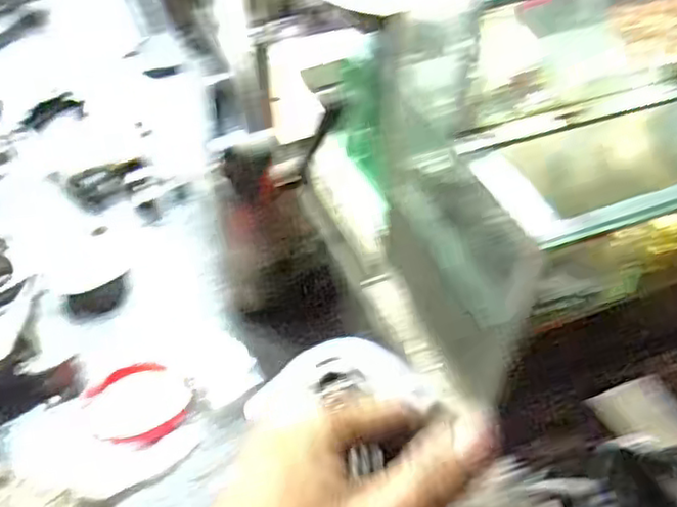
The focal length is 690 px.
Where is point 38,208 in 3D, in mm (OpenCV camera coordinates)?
(-384, -58, 882)

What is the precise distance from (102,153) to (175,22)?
13.16 inches

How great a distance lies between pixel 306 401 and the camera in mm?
550

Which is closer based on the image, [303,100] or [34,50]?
[303,100]

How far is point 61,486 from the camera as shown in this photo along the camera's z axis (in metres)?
0.620

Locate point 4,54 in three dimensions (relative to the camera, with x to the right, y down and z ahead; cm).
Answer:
(-58.3, -34.7, 120.2)

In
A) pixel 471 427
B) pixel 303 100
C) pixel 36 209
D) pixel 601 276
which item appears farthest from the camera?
pixel 303 100

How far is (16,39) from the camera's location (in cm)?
125.8

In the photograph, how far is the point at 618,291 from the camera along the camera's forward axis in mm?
562

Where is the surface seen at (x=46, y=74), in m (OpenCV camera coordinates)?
(-0.481, -0.296, 1.135)

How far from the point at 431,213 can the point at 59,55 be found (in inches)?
33.25

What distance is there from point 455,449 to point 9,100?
1041 millimetres

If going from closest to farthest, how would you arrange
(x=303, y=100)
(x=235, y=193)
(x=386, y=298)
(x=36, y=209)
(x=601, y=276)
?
(x=601, y=276) < (x=235, y=193) < (x=386, y=298) < (x=36, y=209) < (x=303, y=100)

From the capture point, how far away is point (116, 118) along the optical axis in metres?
1.051

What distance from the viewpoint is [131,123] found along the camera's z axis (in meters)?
1.037

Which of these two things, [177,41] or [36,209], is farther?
[177,41]

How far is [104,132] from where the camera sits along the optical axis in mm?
1023

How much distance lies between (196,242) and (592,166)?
0.489m

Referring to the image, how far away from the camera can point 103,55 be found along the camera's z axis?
3.889ft

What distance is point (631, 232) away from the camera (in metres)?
0.556

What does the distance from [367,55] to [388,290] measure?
341mm

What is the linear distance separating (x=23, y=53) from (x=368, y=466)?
3.837 feet

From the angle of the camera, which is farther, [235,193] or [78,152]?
[78,152]
